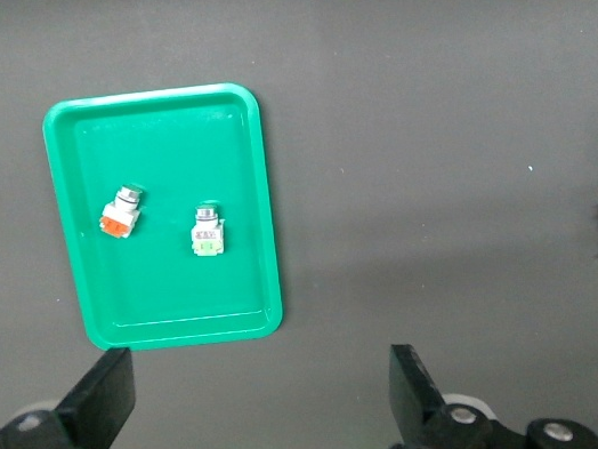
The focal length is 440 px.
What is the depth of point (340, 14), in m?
0.54
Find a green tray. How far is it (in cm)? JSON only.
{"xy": [187, 145], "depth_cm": 56.7}
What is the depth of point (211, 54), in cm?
54.5
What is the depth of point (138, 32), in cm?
53.9
